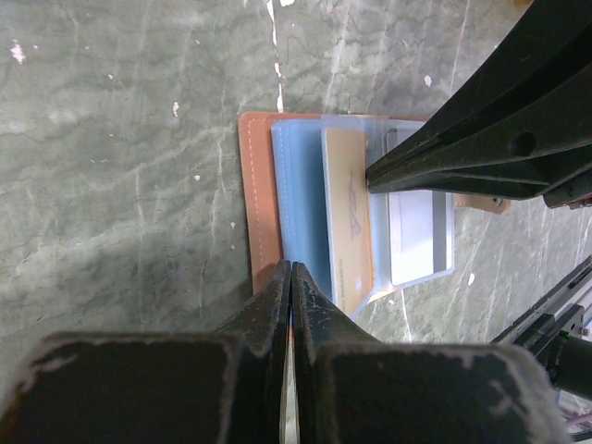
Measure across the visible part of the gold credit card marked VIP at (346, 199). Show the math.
Actual size ~ 8.5 cm
Endpoints: (343, 129), (353, 310)
Size in pixels = sqrt((353 - 343)**2 + (310 - 129)**2) = 181 px
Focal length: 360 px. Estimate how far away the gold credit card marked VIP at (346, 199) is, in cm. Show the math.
Depth = focal length * actual size / size in pixels = 360 * 8.5 / 181 = 16.9 cm
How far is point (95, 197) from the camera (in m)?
0.120
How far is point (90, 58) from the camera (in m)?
0.115
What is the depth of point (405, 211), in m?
0.204
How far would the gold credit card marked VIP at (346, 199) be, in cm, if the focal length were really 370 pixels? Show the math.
Depth = focal length * actual size / size in pixels = 370 * 8.5 / 181 = 17.4 cm
